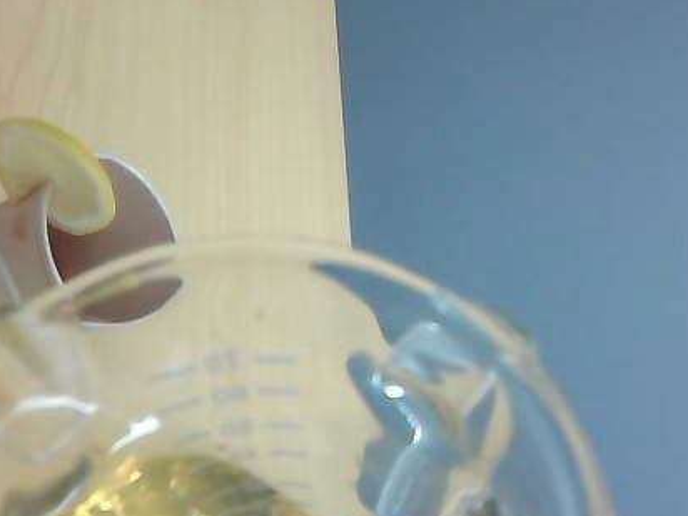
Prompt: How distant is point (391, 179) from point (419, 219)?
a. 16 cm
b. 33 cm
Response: a

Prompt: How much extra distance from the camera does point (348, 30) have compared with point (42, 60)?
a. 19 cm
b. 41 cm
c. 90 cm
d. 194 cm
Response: d

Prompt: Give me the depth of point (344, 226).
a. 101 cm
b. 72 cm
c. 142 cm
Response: b

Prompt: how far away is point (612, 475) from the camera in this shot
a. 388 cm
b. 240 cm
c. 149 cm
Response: c

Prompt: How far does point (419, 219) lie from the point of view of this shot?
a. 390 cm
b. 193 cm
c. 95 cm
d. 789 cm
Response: b

